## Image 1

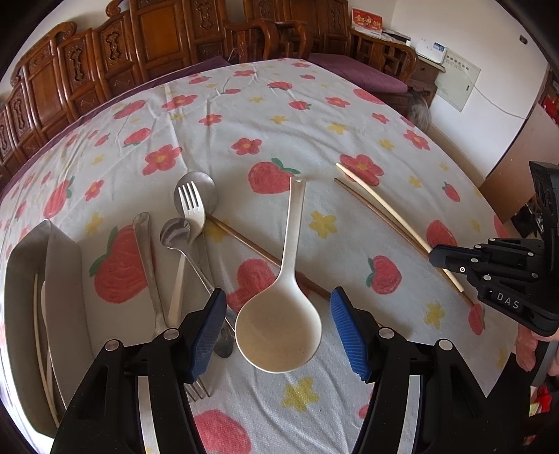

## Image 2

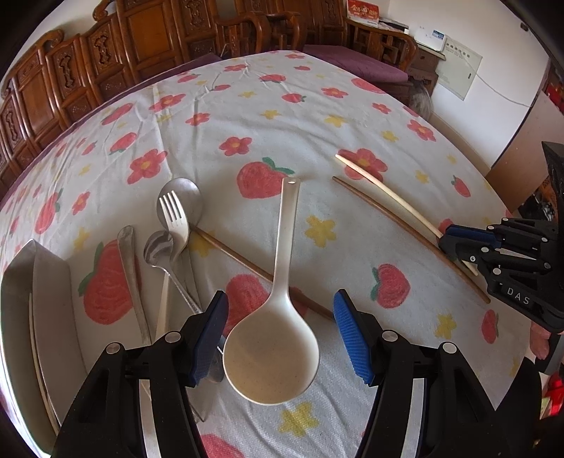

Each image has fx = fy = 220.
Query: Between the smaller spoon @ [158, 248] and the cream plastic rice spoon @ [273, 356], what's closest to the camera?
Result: the cream plastic rice spoon
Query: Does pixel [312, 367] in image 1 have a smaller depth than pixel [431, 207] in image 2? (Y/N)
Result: Y
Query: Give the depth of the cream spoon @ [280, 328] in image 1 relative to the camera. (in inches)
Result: 5.2 inches
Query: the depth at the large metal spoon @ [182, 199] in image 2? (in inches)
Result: 6.1 inches
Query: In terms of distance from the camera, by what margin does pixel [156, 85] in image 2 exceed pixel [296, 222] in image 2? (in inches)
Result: 6.6 inches
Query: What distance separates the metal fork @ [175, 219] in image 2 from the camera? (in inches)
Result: 6.1 inches
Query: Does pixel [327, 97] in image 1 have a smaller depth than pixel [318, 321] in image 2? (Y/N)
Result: N
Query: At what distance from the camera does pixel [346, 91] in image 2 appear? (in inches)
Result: 11.8 inches
